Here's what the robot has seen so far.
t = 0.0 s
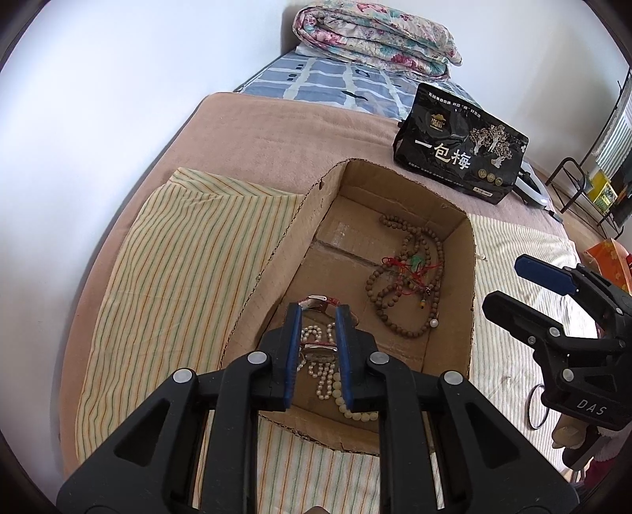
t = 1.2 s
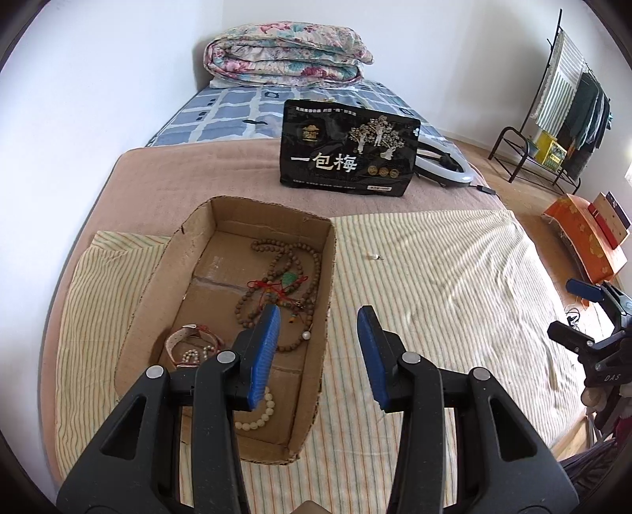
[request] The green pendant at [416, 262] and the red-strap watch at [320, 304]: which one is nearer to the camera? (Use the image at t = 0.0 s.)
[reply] The red-strap watch, I think.
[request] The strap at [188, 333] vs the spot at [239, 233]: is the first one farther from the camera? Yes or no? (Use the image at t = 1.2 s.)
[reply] no
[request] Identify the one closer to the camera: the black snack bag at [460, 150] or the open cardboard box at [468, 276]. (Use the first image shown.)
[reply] It's the open cardboard box.
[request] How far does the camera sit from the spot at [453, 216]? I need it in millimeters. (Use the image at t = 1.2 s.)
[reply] Approximately 432 mm.
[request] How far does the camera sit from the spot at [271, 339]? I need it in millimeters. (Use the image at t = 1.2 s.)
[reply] 107 mm or so.
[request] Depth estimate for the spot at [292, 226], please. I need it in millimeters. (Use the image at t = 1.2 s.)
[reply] Somewhere near 304 mm.
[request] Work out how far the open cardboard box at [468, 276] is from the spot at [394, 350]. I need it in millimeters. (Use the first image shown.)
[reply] Around 104 mm.
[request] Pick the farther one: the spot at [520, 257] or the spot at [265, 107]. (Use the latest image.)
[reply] My answer is the spot at [265, 107].
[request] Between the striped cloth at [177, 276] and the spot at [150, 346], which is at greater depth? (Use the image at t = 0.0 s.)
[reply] It's the striped cloth at [177, 276].
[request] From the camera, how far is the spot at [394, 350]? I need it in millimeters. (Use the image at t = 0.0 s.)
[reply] The camera is 212 mm from the spot at [394, 350].
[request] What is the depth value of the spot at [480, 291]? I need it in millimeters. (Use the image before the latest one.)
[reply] 264 mm.
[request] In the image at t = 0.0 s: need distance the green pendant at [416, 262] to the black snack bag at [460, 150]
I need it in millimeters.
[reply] approx 235 mm
